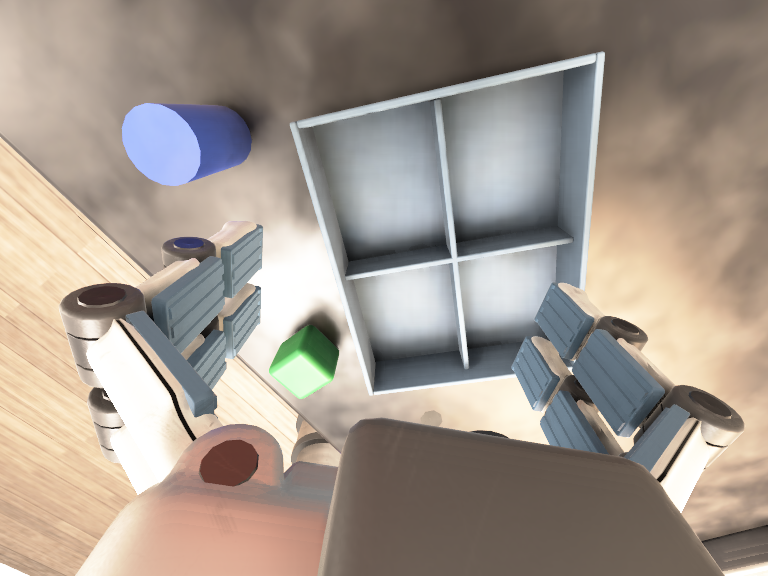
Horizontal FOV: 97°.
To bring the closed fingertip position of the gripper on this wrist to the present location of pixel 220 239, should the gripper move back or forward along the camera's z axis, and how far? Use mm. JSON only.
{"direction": "back", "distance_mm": 36}

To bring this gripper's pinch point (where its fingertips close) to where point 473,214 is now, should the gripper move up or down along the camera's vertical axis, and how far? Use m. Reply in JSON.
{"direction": "up", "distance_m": 0.045}

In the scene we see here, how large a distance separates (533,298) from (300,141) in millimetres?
152

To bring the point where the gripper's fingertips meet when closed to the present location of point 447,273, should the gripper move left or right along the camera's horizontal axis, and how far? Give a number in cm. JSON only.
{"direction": "right", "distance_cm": 3.0}

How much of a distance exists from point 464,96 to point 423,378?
0.15 metres

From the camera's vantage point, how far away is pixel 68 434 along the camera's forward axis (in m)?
1.71

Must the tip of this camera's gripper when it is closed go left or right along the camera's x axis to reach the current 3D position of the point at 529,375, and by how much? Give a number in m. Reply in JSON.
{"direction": "right", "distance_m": 0.056}

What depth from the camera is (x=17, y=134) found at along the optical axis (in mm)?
170

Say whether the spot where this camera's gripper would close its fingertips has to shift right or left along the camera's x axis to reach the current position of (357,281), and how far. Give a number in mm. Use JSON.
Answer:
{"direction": "left", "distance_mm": 22}

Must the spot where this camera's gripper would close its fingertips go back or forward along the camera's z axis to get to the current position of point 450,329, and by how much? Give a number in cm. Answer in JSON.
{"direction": "forward", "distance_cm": 6.2}

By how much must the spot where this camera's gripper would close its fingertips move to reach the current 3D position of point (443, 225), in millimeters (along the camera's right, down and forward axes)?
(25, -40, 32)

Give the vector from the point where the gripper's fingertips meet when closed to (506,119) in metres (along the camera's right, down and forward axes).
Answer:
(0.050, -0.084, 0.007)

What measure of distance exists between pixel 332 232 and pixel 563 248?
0.12 meters

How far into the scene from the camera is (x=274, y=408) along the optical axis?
1577 millimetres

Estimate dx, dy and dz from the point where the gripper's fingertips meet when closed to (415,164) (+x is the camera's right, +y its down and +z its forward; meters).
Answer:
(0.009, -0.067, 0.018)

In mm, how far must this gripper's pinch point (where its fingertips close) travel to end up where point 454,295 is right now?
50

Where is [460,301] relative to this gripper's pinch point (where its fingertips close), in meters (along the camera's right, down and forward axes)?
(0.034, 0.001, 0.030)

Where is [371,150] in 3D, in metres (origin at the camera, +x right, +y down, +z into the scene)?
(-0.006, -0.067, 0.165)

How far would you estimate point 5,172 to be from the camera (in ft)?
3.63

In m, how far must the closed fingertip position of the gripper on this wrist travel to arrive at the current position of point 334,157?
0.08
